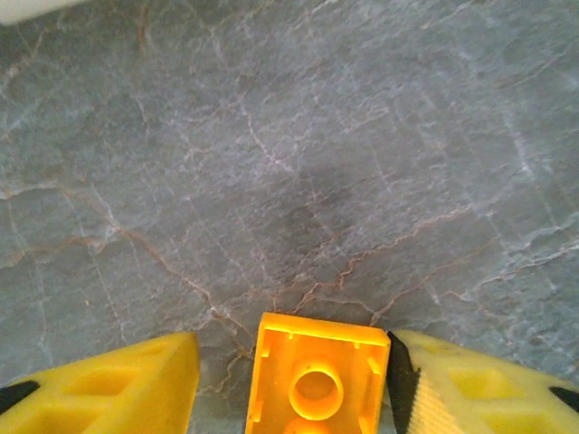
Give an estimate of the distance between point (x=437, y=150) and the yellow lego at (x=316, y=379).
6.8 centimetres
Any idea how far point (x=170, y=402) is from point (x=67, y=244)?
5.6 centimetres
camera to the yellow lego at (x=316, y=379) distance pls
8.8 centimetres
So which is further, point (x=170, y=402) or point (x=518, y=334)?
Point (x=518, y=334)
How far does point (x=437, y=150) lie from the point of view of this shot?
9.7 centimetres
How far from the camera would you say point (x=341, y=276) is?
9.8 centimetres
